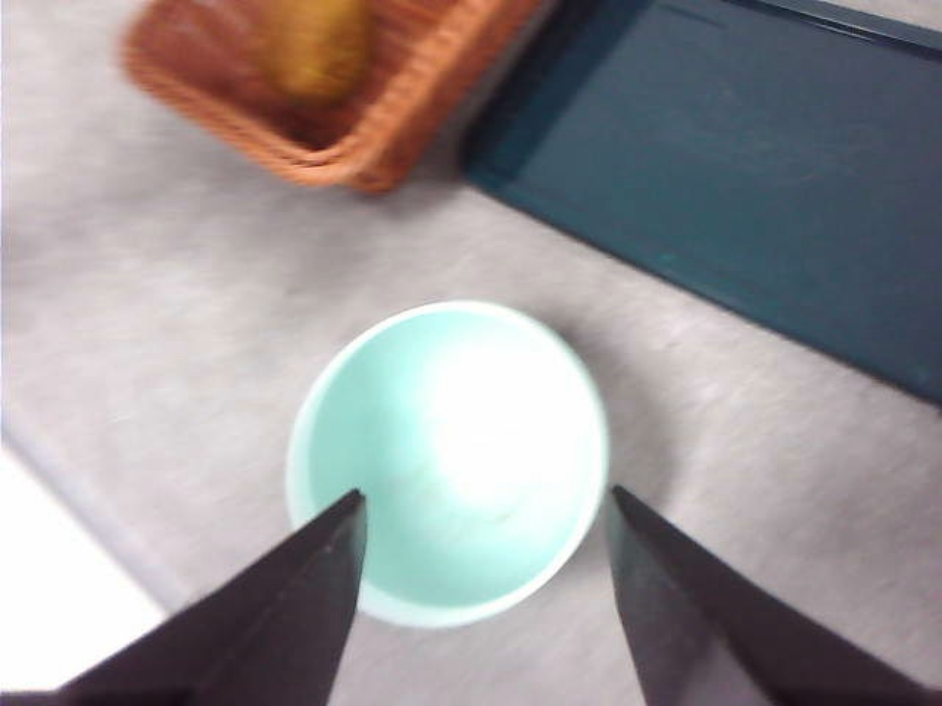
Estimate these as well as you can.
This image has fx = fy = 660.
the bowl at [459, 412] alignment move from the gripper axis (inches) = 0.4 to the left, then 2.6 down
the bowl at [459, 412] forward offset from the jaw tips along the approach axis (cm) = 17.4
